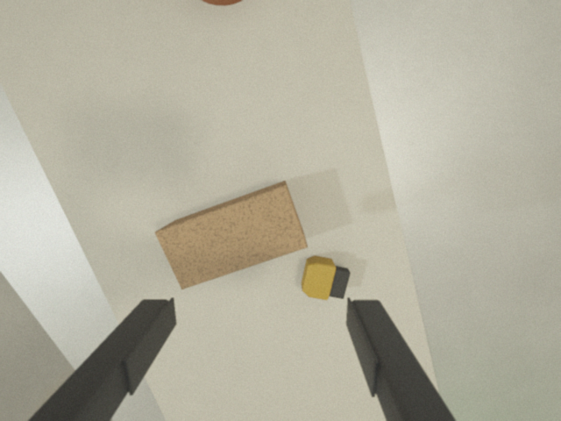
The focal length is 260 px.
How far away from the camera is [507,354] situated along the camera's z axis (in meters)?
0.238

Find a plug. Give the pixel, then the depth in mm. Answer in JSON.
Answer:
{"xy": [324, 278], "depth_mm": 202}

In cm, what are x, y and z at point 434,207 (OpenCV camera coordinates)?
(12.4, -0.2, 21.1)

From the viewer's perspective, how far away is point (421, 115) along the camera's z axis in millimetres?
196

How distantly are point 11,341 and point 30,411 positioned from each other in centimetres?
39.3

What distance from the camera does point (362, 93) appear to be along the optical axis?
0.192 metres

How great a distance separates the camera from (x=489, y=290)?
0.738 feet

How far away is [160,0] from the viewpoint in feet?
0.592

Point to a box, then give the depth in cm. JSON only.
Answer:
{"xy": [232, 235], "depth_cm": 17.7}

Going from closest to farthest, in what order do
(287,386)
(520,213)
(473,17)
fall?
(473,17) → (520,213) → (287,386)

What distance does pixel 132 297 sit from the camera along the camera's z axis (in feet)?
0.745

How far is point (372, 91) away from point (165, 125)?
15.7cm

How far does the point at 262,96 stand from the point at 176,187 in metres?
0.097

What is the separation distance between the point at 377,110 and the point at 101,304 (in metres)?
0.282

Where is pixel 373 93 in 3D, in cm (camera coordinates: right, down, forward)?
(6.9, -8.7, 19.3)

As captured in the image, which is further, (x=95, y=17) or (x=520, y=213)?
(x=520, y=213)

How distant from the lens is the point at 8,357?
1220 mm

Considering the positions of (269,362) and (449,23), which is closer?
(449,23)

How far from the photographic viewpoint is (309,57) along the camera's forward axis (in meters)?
0.187
